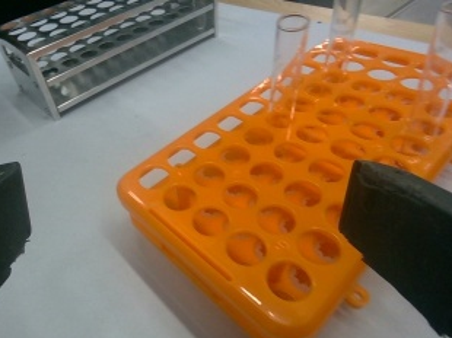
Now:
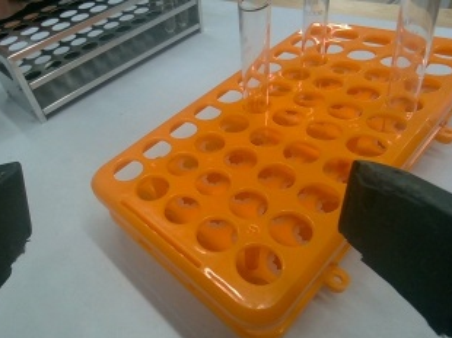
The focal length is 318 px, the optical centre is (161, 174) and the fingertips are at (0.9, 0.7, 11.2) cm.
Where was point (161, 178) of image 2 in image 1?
[187, 188]
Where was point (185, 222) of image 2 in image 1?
[214, 234]
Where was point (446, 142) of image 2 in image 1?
out of view
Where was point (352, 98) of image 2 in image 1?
[374, 118]
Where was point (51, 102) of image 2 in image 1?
[66, 100]
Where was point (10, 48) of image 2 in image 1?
[29, 44]
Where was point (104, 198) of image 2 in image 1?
[130, 205]
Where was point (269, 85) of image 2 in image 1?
[294, 100]
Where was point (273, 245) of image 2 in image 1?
[302, 262]
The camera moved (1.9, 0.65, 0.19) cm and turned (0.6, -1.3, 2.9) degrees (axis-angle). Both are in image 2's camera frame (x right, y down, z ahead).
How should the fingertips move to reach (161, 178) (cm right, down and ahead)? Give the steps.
In image 1: (187, 188)
Lens distortion: small
With the camera's turn undone = (187, 188) rotated by (-0.6, 1.3, -2.9) degrees = (195, 190)
Disparity in x = 195 - 161 = 34 px
Pixels from centre = 195 - 161 = 34 px
Depth = (focal length * move right - pixels from centre * move ahead) / disparity = (318 * 1.9 - 34 * 0.19) / 34 = (604.2 - 6.46) / 34 = 597.74 / 34 = 17.6 cm
Right of the camera = (x - centre x) * depth / focal length = (161 - 161) * 17.6 / 318 = 0.0 cm
Down from the camera = (y - centre y) * depth / focal length = (178 - 174) * 17.6 / 318 = 0.2 cm
Offset = (right, down, depth) - fingertips = (0.0, 0.2, 17.6) - (0.9, 0.7, 11.2) = (-0.9, -0.5, 6.4) cm
Would the fingertips close on that exact spot? no
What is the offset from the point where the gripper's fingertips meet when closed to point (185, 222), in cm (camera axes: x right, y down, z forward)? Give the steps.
In image 1: (214, 234)
Lens distortion: small
With the camera's turn undone = (214, 234) rotated by (-0.6, 1.3, -2.9) degrees = (225, 235)
Disparity in x = 225 - 185 = 40 px
Pixels from centre = 225 - 161 = 64 px
Depth = (focal length * move right - pixels from centre * move ahead) / disparity = (318 * 1.9 - 64 * 0.19) / 40 = (604.2 - 12.16) / 40 = 592.04 / 40 = 14.8 cm
Right of the camera = (x - centre x) * depth / focal length = (185 - 161) * 14.8 / 318 = 1.1 cm
Down from the camera = (y - centre y) * depth / focal length = (222 - 174) * 14.8 / 318 = 2.2 cm
Offset = (right, down, depth) - fingertips = (1.1, 2.2, 14.8) - (0.9, 0.7, 11.2) = (0.2, 1.5, 3.6) cm
Would the fingertips close on that exact spot? no
